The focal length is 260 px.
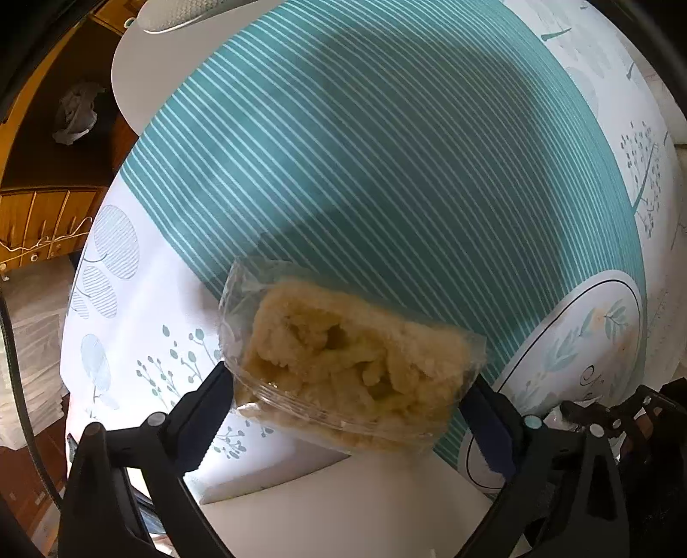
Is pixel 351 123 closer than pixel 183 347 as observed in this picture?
Yes

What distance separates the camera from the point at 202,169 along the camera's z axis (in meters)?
0.079

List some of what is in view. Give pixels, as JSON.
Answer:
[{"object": "crinkly clear-wrapped crumbly cake", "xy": [344, 374]}]

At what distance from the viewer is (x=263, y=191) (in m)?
0.082

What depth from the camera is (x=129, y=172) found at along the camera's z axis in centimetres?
7.8

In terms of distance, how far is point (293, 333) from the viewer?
3.34 inches

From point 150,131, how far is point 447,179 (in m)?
0.120

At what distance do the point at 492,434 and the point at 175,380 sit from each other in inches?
5.33

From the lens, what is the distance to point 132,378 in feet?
0.351

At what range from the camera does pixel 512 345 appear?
98 mm

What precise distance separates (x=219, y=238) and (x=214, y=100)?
5.6 centimetres

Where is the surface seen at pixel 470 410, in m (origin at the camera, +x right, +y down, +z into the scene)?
(0.049, 0.045, 0.084)

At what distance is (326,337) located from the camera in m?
0.086

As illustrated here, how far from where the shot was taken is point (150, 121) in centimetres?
7.2

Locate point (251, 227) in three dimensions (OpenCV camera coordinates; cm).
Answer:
(-3.1, -2.2, 8.6)

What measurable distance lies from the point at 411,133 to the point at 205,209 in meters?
0.077

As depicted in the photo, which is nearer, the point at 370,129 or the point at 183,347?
the point at 370,129

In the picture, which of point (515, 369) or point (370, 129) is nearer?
point (370, 129)
